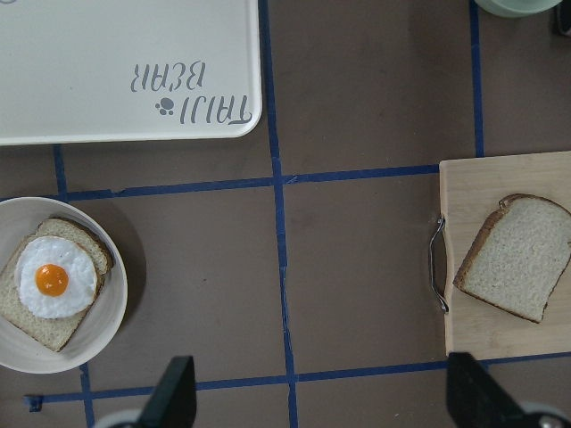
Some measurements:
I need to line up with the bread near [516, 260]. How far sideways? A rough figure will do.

24 centimeters right

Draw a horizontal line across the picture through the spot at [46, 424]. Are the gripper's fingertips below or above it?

above

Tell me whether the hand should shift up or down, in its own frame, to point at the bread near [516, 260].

down

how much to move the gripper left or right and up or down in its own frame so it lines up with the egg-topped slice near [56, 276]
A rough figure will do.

26 centimeters left / 4 centimeters down

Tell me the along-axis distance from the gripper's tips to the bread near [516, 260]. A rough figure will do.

about 31 centimeters

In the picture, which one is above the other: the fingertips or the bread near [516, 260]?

the bread near [516, 260]

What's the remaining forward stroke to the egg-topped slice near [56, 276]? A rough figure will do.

about 29 centimeters

